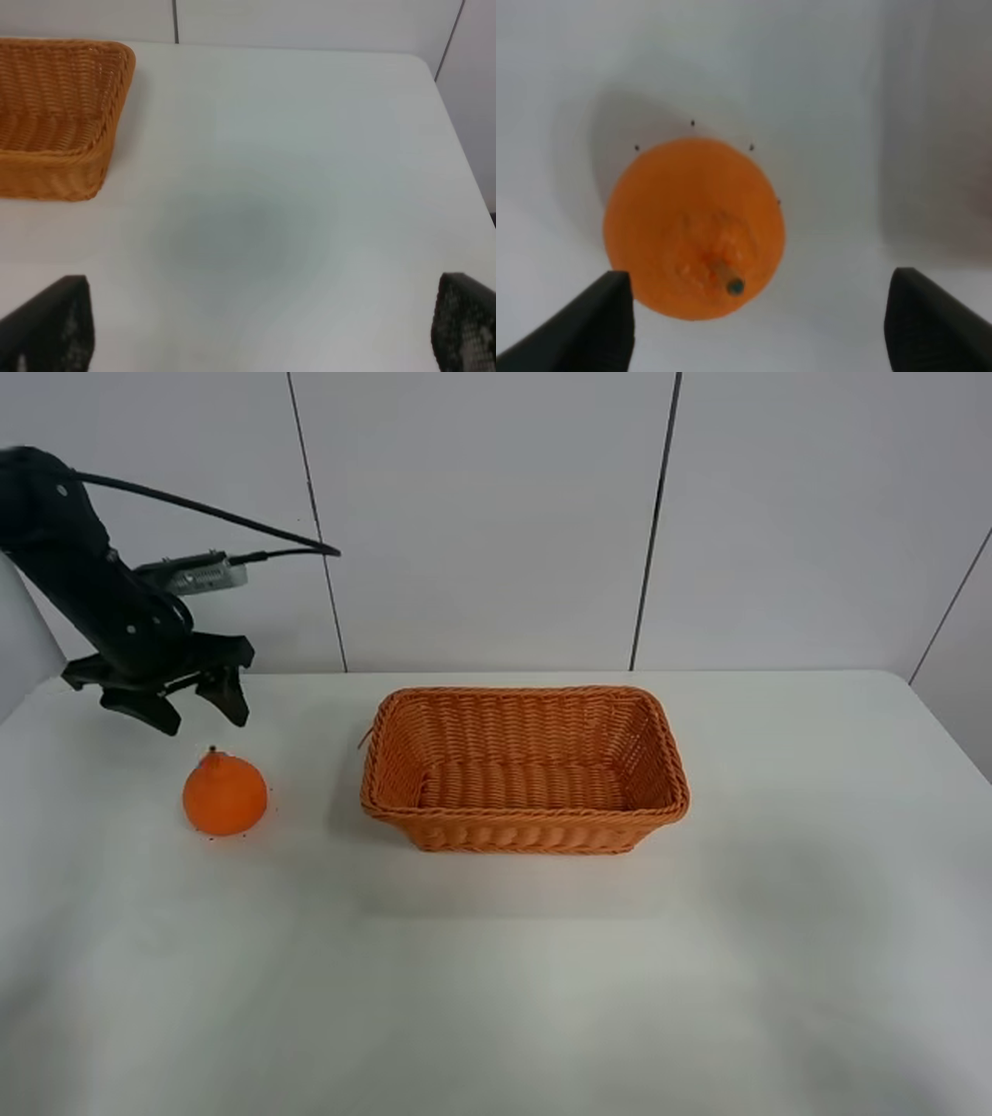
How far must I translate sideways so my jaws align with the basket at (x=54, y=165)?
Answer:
7.6 inches to the left.
